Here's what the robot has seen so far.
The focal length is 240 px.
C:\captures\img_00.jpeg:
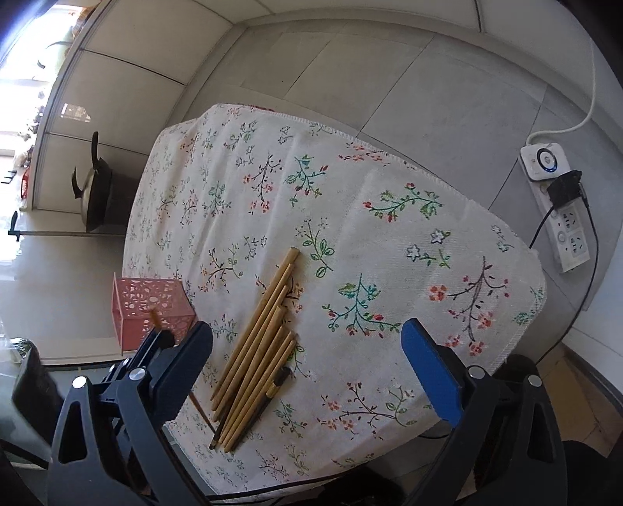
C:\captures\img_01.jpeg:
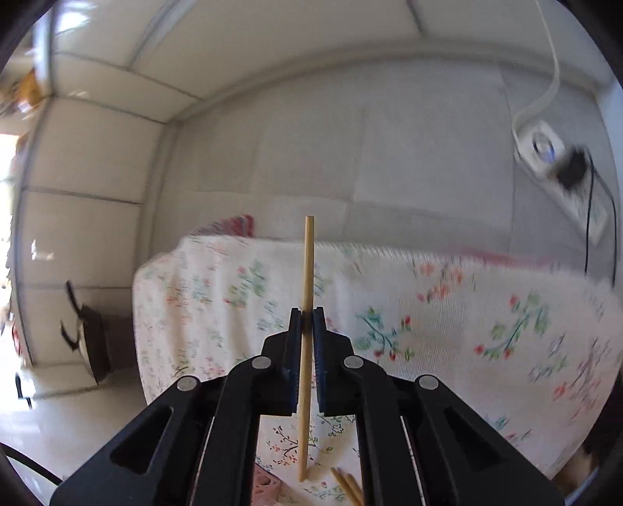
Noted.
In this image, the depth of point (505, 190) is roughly 0.28 meters.
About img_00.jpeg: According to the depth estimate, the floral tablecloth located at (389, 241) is 0.15 meters from the camera.
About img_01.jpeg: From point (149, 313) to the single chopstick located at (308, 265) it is 0.35 meters.
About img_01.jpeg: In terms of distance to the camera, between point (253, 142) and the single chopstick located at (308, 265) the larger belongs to point (253, 142).
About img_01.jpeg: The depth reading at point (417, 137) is 0.37 meters.
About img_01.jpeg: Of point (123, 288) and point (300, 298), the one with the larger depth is point (123, 288).
